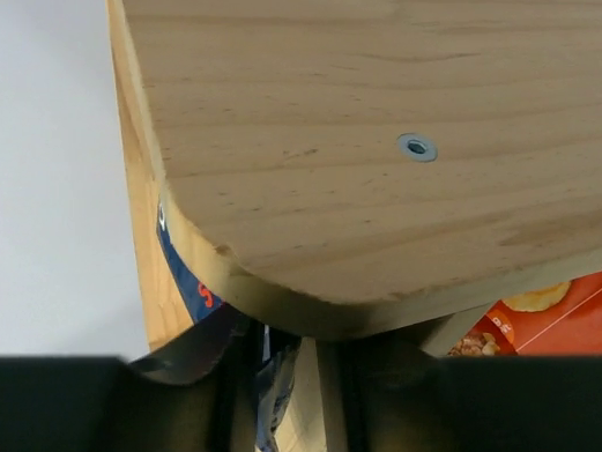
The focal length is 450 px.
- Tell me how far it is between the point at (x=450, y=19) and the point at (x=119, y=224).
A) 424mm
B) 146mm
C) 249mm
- A
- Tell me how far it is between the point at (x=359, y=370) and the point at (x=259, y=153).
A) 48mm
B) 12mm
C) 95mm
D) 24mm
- A
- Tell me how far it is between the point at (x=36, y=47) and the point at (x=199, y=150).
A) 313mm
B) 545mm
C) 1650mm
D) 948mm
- A
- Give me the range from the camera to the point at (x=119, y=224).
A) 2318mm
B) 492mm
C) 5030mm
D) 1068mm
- B
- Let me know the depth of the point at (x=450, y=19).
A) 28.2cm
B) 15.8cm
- B
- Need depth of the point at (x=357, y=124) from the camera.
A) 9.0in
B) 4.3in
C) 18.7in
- B
